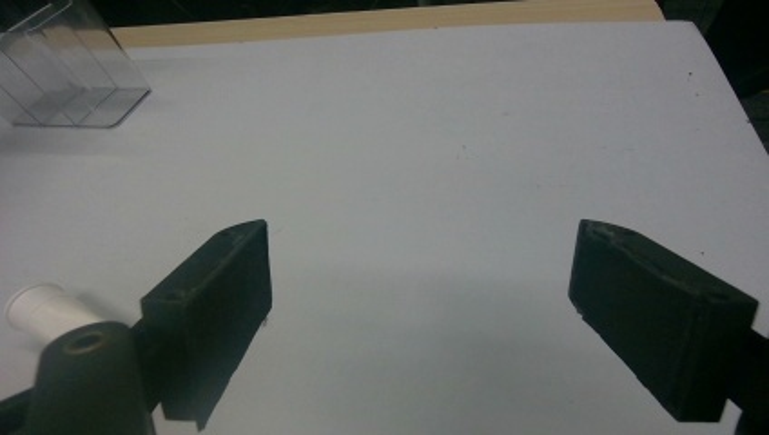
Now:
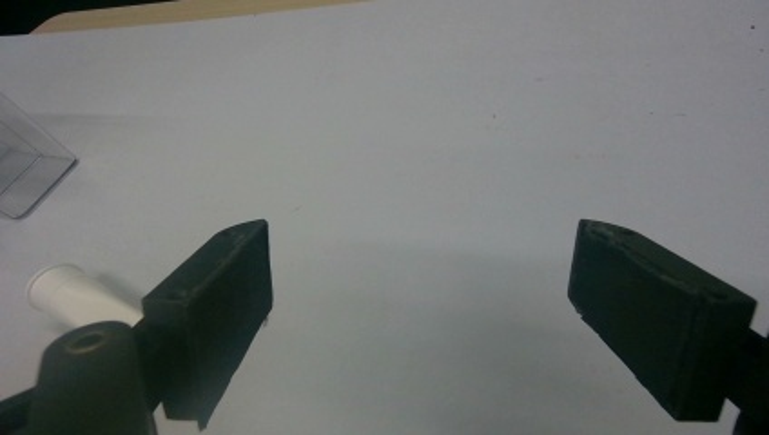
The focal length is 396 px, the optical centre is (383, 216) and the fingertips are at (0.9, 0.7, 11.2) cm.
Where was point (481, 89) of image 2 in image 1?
[454, 120]
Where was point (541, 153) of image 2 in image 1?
[508, 181]
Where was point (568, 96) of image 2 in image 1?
[532, 130]
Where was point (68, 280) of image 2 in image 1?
[48, 299]
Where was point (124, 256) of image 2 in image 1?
[105, 275]
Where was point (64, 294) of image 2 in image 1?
[44, 313]
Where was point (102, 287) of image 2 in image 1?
[82, 306]
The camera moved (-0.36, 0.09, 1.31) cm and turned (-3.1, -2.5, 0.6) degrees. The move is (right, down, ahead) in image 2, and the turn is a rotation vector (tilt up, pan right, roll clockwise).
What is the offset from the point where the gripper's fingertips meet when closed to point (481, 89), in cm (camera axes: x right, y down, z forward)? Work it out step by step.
Same point in image 1: (454, 120)
Lens distortion: small
With the camera's turn undone = (454, 120) rotated by (3.1, 2.5, -0.6) degrees = (472, 95)
Disparity in x = 472 - 481 = -9 px, too small to triangulate
Depth ≈ 25.1 cm
Right of the camera = (x - centre x) × depth / focal length = (481 - 383) × 25.1 / 396 = 6.2 cm
Down from the camera = (y - centre y) × depth / focal length = (89 - 216) × 25.1 / 396 = -8.0 cm
Offset = (right, down, depth) - fingertips = (6.2, -8.0, 25.1) - (0.9, 0.7, 11.2) = (5.3, -8.7, 13.9) cm
Between the fingers? no
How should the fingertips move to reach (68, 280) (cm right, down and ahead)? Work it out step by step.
Same point in image 1: (48, 299)
Lens distortion: small, but there's too little parallax to triangulate reliably
Depth ≈ 19.6 cm
Right of the camera ≈ -15.8 cm
Down from the camera ≈ 3.2 cm
Offset = (right, down, depth) - fingertips = (-15.8, 3.2, 19.6) - (0.9, 0.7, 11.2) = (-16.7, 2.5, 8.4) cm
Between the fingers? no
